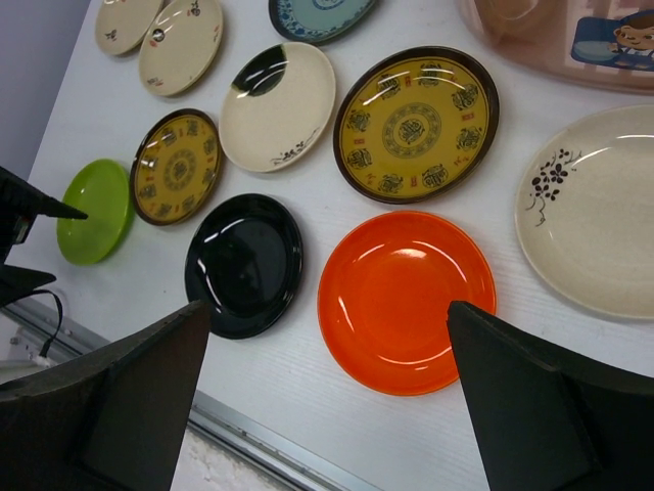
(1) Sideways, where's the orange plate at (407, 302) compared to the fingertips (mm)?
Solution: Right: 66 millimetres.
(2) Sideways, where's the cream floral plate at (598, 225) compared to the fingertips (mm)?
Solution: Right: 195 millimetres.
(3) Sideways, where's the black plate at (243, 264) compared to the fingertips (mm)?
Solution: Left: 88 millimetres.
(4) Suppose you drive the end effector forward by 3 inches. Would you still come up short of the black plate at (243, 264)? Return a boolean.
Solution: True
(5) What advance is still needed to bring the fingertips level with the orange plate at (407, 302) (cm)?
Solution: About 10.8 centimetres.
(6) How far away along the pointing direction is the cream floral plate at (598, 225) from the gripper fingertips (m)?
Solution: About 0.120 metres.
